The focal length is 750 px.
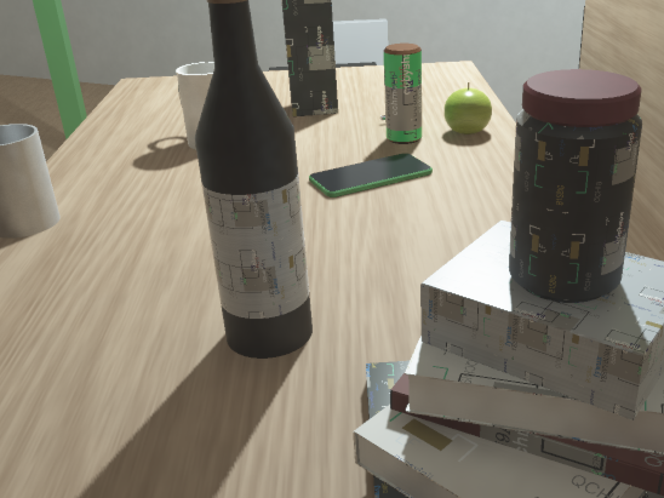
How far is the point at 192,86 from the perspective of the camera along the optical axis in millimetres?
1057

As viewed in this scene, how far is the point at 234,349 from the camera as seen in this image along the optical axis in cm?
64.5

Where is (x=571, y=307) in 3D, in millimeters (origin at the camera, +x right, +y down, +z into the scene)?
(139, 34, 426)

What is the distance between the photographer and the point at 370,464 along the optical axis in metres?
0.48

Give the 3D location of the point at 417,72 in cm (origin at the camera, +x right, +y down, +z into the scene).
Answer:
(11.8, -24.5, 103.0)

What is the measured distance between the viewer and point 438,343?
473 mm

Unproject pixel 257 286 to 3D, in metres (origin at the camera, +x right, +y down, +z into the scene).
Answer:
(-0.059, 0.030, 0.602)

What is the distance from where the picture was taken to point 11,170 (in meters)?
0.84

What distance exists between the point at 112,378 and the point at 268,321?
13.6cm

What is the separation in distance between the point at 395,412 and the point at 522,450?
87 millimetres

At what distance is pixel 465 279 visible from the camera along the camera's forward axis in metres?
0.46

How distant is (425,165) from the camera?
976 millimetres

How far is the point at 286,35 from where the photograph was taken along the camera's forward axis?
115.6 cm

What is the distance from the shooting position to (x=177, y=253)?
0.81m

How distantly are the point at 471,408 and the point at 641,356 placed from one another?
4.39 inches

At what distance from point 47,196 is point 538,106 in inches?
26.01
